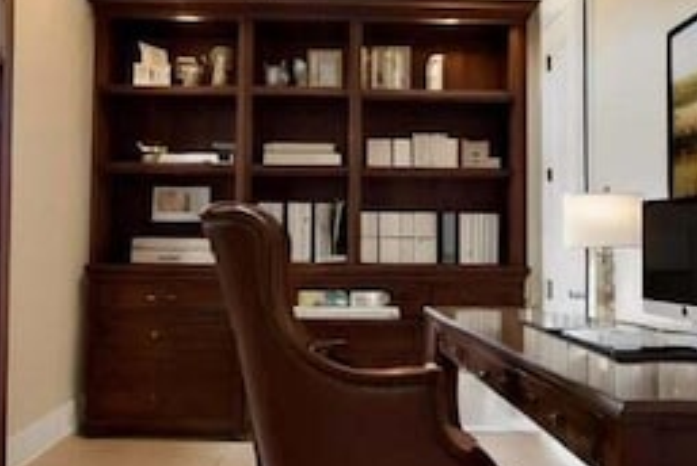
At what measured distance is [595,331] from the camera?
2281 millimetres

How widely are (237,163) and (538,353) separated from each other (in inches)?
110

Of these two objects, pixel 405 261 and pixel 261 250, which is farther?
pixel 405 261

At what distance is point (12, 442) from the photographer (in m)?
3.66

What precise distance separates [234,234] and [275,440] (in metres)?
0.51

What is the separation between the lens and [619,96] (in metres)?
3.10

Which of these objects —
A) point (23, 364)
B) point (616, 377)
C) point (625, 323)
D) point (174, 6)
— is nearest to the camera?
point (616, 377)

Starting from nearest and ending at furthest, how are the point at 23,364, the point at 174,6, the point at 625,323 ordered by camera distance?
the point at 625,323
the point at 23,364
the point at 174,6

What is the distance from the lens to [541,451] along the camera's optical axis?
13.7 feet

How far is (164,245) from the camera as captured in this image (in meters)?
4.52

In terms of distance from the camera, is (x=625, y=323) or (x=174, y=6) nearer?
(x=625, y=323)

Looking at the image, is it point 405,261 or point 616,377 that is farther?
point 405,261

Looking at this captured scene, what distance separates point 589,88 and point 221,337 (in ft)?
7.37

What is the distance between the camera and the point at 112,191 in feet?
15.4

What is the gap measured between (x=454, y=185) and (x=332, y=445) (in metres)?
3.07

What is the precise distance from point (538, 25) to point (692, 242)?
2.83m

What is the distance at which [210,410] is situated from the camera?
4.33m

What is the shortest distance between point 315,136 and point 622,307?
7.36ft

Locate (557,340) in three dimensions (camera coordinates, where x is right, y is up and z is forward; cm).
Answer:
(56, -29, 222)

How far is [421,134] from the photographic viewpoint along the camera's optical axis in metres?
4.75

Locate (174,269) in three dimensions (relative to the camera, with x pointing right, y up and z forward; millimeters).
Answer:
(-937, -194, 4331)

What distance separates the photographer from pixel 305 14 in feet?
14.6

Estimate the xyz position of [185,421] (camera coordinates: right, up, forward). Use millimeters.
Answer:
(-873, -1002, 4322)
